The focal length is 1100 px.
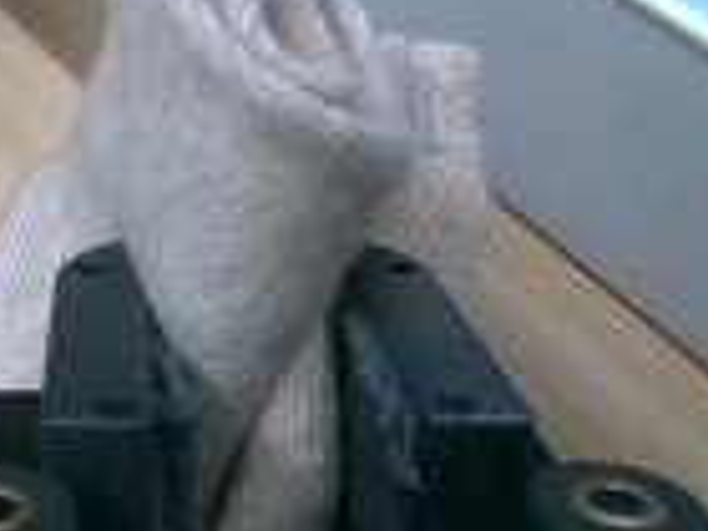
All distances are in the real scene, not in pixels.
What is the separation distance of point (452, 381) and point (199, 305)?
0.020 meters

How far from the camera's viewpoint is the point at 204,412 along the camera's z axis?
0.274 feet

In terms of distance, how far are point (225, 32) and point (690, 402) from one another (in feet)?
0.517

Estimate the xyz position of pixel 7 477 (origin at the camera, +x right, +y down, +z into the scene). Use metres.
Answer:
(-0.021, 0.013, 0.065)

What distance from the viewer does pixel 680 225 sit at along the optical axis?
0.186m

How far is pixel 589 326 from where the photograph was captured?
221mm

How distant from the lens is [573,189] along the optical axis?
0.668 ft

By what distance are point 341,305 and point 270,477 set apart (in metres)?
0.015

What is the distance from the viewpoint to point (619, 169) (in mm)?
189

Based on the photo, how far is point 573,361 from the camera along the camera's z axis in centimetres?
21.7

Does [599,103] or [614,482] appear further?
[599,103]

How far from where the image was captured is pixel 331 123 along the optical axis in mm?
76

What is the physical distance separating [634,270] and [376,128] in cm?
13.9

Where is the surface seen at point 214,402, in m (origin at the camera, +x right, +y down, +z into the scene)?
(-0.011, 0.010, 0.084)

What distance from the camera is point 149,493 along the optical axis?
0.226 feet

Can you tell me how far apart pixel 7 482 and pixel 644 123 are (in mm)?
131

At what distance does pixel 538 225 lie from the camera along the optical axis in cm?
22.5

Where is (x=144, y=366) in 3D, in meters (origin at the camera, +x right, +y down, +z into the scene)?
(-0.015, 0.007, 0.075)

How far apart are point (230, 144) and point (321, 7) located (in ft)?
0.044
